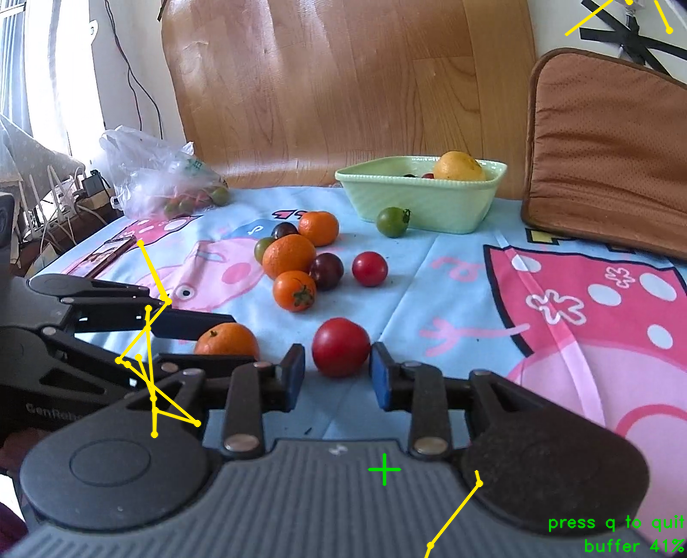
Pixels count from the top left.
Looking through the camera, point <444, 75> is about 14.3 inches away.
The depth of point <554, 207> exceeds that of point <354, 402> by 6.1 inches.
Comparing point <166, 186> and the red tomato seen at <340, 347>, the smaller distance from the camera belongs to the red tomato seen at <340, 347>.
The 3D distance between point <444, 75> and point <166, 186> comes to 18.1 inches.
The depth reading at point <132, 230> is 18.8 inches.
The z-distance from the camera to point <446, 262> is 9.5 inches.
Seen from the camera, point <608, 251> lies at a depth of 8.4 inches.
